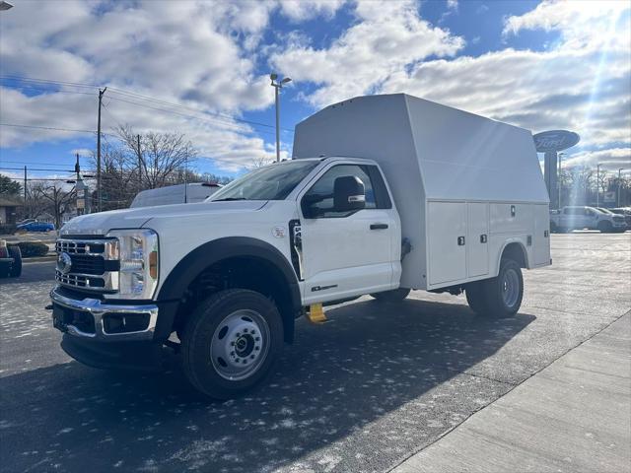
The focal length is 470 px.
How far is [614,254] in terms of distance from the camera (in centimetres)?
1623

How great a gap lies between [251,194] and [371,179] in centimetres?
144

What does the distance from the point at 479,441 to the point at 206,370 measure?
211 centimetres

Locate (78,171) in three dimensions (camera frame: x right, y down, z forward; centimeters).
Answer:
(-1289, -351, 2533)

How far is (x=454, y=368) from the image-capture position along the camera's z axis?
4.75 metres

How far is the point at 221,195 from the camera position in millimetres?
5305

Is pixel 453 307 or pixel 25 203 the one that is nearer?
pixel 453 307

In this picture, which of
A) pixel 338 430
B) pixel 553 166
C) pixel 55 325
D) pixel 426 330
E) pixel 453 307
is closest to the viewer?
pixel 338 430

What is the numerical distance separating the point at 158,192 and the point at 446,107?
30.0ft

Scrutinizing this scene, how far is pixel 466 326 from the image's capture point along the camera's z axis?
653cm

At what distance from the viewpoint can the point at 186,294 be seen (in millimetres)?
4055

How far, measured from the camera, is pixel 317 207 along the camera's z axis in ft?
15.0

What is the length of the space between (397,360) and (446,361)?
1.67ft

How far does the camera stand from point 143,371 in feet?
11.6

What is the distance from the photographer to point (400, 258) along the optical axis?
18.1 feet

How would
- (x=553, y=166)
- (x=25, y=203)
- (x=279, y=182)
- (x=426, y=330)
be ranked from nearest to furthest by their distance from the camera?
(x=279, y=182) < (x=426, y=330) < (x=553, y=166) < (x=25, y=203)

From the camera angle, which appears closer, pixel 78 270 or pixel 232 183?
pixel 78 270

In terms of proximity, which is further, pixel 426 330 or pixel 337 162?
pixel 426 330

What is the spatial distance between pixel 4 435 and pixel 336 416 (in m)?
2.46

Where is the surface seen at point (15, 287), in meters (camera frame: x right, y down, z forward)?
(-7.34, 1.24, 11.39)

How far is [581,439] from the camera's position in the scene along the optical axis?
10.6 ft

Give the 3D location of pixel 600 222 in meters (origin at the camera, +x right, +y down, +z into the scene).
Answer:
(19.57, -0.98, 31.94)

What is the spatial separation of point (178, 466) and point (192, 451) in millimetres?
195
